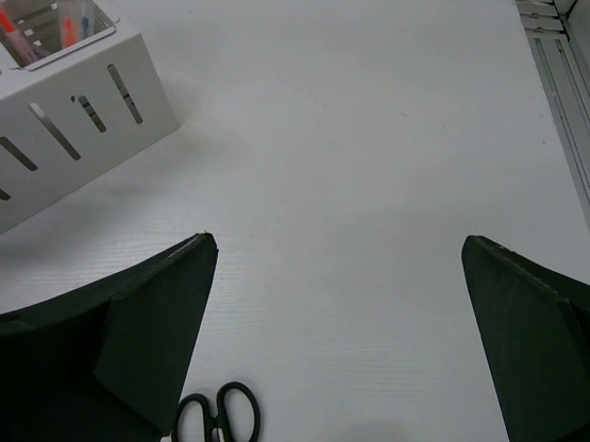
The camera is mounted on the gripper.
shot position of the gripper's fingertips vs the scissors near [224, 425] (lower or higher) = higher
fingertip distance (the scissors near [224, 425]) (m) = 0.24
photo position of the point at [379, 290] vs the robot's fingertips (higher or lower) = lower
